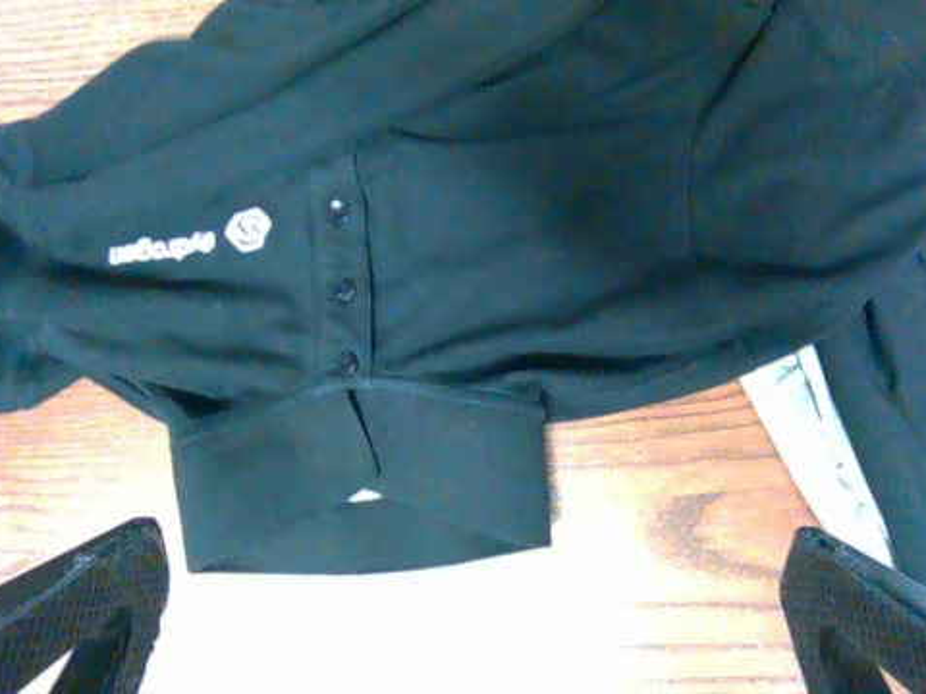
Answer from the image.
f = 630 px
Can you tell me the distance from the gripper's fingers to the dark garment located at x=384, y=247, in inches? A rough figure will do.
The distance separating the dark garment located at x=384, y=247 from the fingertips is 10 in.
